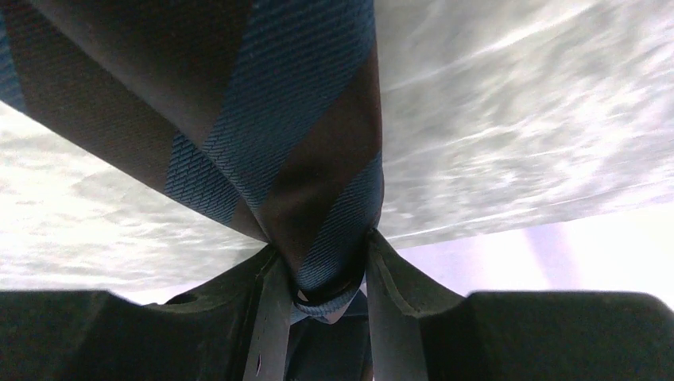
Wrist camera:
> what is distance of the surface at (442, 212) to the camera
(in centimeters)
About 15.5 cm
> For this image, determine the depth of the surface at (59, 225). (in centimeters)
About 11.3 cm
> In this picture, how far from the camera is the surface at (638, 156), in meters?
About 0.125 m
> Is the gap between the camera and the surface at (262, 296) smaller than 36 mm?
No
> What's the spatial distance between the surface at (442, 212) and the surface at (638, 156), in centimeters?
About 7.4 cm
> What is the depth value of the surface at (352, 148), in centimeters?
About 8.0 cm
